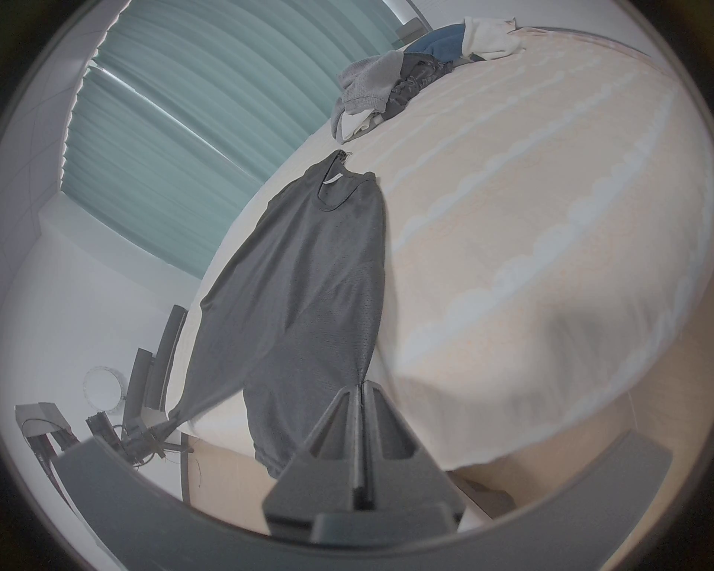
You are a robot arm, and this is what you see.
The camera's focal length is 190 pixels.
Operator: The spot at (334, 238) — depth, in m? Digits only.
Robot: 0.190
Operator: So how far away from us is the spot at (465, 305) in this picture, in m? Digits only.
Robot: 0.092
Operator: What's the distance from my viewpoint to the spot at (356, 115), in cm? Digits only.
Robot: 29.7
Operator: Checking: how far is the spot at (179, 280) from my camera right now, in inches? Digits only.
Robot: 74.4
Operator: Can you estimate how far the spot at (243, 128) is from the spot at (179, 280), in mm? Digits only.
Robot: 1952
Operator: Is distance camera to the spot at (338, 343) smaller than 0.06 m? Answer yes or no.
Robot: no
